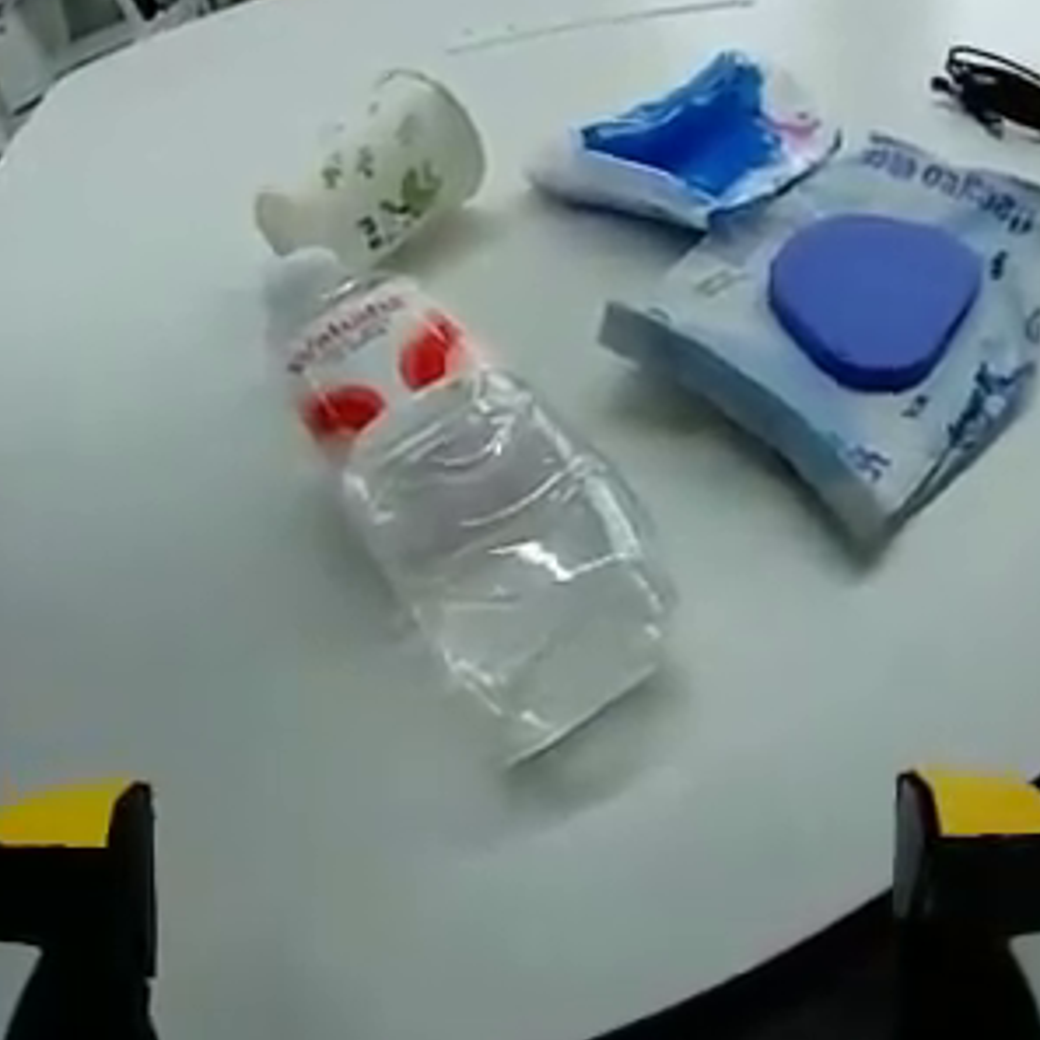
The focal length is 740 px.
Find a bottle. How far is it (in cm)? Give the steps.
Location: (495, 523)
Opposite edges: (363, 535), (552, 414)
Apparent size = sqrt((552 - 363)^2 + (535 - 414)^2) = 224 px
Real size ≈ 5.1 cm
Depth = focal length * real size / apparent size = 740 * 5.1 / 224 = 16.8 cm
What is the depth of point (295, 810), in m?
0.158
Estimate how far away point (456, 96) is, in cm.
43.7
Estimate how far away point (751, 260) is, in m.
0.259
